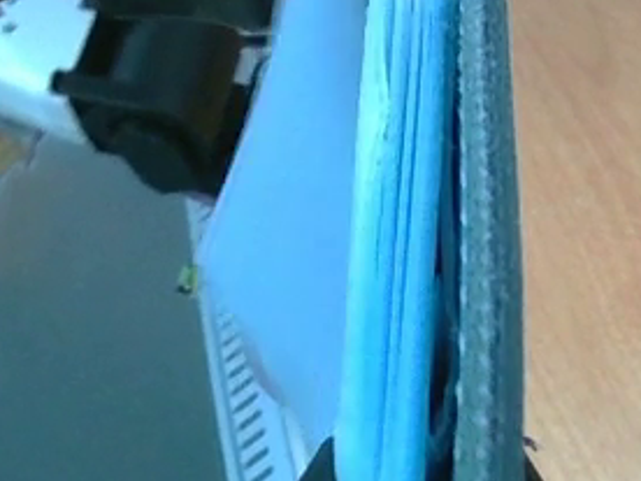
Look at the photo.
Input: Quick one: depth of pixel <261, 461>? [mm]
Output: Roughly 479 mm.
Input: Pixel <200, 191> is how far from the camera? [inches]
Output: Roughly 19.3 in.
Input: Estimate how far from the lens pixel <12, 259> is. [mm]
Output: Roughly 763 mm.
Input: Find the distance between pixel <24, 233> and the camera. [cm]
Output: Roughly 77.1 cm.
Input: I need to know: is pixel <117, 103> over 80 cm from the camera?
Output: No.
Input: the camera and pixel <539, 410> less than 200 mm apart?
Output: No.
